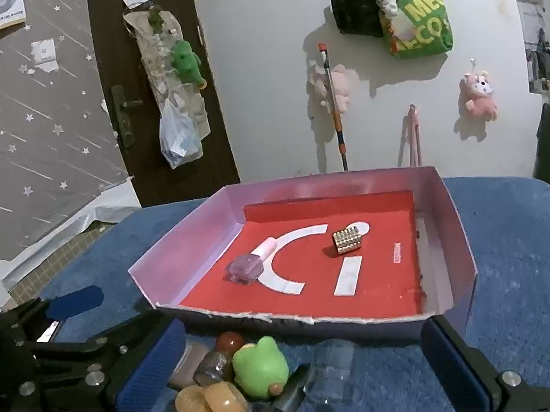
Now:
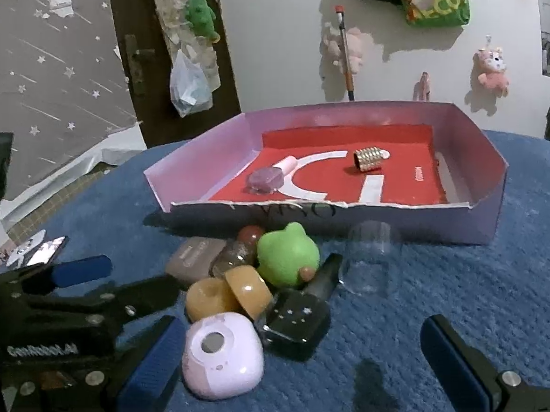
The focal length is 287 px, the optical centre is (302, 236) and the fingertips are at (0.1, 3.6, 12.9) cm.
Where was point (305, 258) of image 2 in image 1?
[274, 376]
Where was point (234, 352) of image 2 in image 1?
out of view
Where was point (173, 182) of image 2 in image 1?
[155, 276]
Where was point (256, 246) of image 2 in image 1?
[232, 360]
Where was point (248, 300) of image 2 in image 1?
out of view
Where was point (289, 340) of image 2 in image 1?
out of view
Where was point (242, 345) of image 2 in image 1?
out of view
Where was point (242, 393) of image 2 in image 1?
out of view
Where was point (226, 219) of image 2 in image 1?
[206, 322]
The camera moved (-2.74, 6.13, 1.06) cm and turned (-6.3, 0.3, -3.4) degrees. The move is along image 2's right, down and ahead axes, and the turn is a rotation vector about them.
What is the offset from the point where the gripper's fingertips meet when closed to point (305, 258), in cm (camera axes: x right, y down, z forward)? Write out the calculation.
Match in image 1: (274, 376)
Lens distortion: too large to triangulate
Estimated depth ≈ 18.0 cm
Right of the camera = (x − centre x) × depth / focal length = (305 − 302) × 18.0 / 287 = 0.2 cm
Down from the camera = (y − centre y) × depth / focal length = (258 − 236) × 18.0 / 287 = 1.4 cm
Offset = (right, down, depth) − fingertips = (0.2, 1.4, 18.0) − (0.1, 3.6, 12.9) = (0.1, -2.2, 5.1) cm
Is that point where the fingertips would close? no
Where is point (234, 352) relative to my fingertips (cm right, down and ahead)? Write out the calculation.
Match in image 1: out of view, so can't triangulate
Estimated depth ≈ 13.3 cm
Right of the camera ≈ -3.4 cm
Down from the camera ≈ 5.8 cm
Offset = (right, down, depth) − fingertips = (-3.4, 5.8, 13.3) − (0.1, 3.6, 12.9) = (-3.5, 2.2, 0.4) cm
Is that point where the fingertips would close? no
